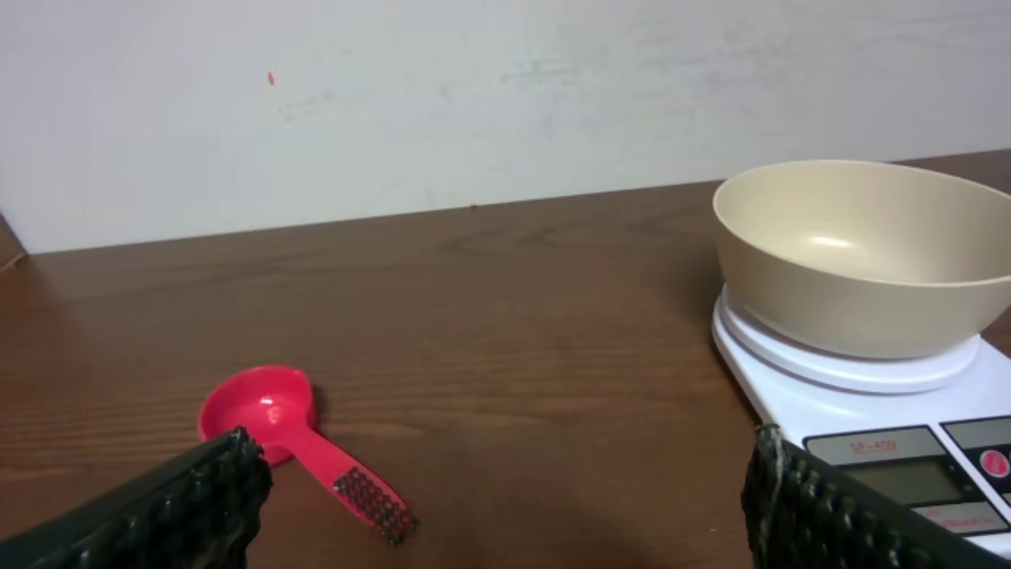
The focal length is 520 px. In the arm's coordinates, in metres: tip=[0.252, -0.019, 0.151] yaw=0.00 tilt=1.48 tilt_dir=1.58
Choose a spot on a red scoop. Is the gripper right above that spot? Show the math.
Red scoop: at (261, 402)
Where the gripper would land: below the picture
Gap right in the picture ≈ -0.178 m
Gap up in the picture ≈ 0.180 m
Picture right, in the arm's axes = (cos(yaw), sin(yaw)) = (cos(0.00), sin(0.00)) = (1.000, 0.000)
Picture up, in the arm's axes = (-sin(yaw), cos(yaw)) = (0.000, 1.000)
Move = gap right × picture right + gap up × picture up = -0.178 × (1.000, 0.000) + 0.180 × (0.000, 1.000) = (-0.178, 0.180) m
Target = tip + move = (0.252, -0.019) + (-0.178, 0.180) = (0.074, 0.161) m
Distance to move = √((-0.178)² + 0.180²) = 0.253 m
Lined up (within 0.02 m)? 0.253 ≥ 0.02, so no
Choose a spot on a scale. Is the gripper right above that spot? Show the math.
Scale: at (901, 419)
Where the gripper would land: below the picture
Gap right in the picture ≈ 0.193 m
Gap up in the picture ≈ 0.128 m
Picture right, in the arm's axes = (cos(yaw), sin(yaw)) = (cos(0.00), sin(0.00)) = (1.000, 0.000)
Picture up, in the arm's axes = (-sin(yaw), cos(yaw)) = (0.000, 1.000)
Move = gap right × picture right + gap up × picture up = 0.193 × (1.000, 0.000) + 0.128 × (0.000, 1.000) = (0.193, 0.128) m
Target = tip + move = (0.252, -0.019) + (0.193, 0.128) = (0.445, 0.109) m
Distance to move = √(0.193² + 0.128²) = 0.232 m
Lined up (within 0.02 m)? 0.232 ≥ 0.02, so no
